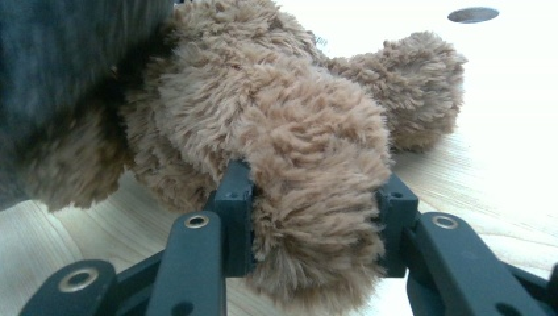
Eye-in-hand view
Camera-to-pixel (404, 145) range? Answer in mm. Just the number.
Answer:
187
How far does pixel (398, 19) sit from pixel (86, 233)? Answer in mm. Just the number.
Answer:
408
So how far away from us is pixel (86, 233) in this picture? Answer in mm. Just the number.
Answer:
211
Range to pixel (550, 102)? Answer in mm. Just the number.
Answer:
202
